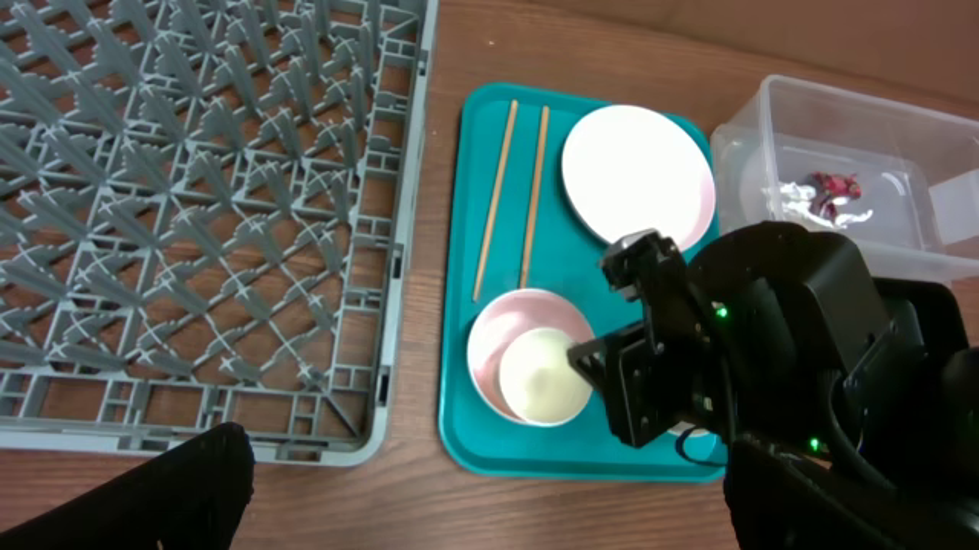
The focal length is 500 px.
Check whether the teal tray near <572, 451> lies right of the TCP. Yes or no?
Yes.
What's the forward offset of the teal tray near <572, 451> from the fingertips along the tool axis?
27.8 cm.
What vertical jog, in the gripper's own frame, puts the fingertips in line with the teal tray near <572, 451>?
Down: 28.3 cm.
